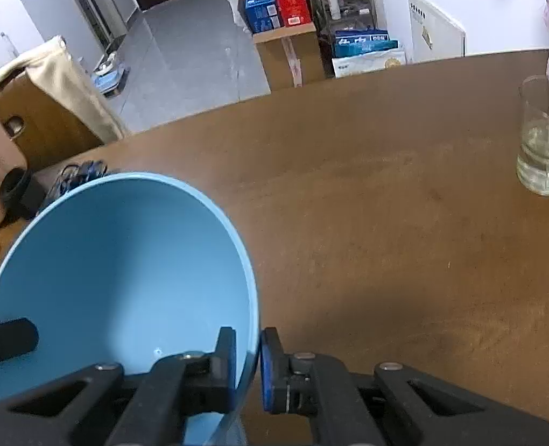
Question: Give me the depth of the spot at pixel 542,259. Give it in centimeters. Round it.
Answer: 32

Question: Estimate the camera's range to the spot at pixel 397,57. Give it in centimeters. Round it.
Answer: 148

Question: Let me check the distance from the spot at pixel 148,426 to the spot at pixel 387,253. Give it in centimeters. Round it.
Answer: 34

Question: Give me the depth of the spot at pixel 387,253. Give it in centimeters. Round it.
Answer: 37

